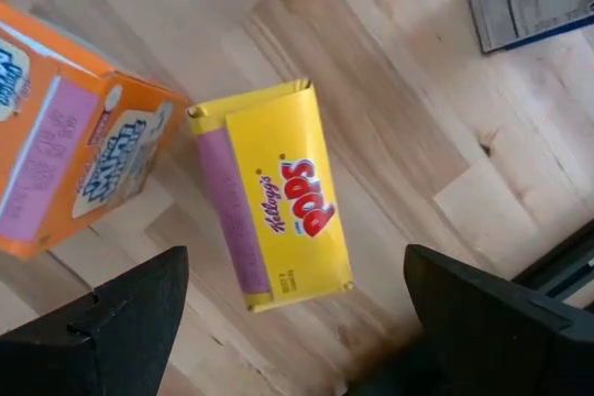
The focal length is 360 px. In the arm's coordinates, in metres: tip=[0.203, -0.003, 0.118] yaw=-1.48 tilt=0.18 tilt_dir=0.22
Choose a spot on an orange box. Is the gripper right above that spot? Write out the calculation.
Orange box: at (55, 128)
Spot straight below the gripper: (300, 253)
Error right in the picture ≈ -0.075 m
Error up in the picture ≈ 0.039 m
Picture right, in the arm's axes = (cos(yaw), sin(yaw)) = (cos(-1.48), sin(-1.48)) = (0.091, -0.996)
Picture up, in the arm's axes = (-sin(yaw), cos(yaw)) = (0.996, 0.091)
Move = error right · picture right + error up · picture up = -0.075 · (0.091, -0.996) + 0.039 · (0.996, 0.091) = (0.032, 0.078) m
New position = tip + move = (0.203, -0.003) + (0.032, 0.078) = (0.235, 0.075) m
Distance to move = √(0.032² + 0.078²) = 0.084 m
Lined up (within 0.02 m)? 0.084 ≥ 0.02, so no
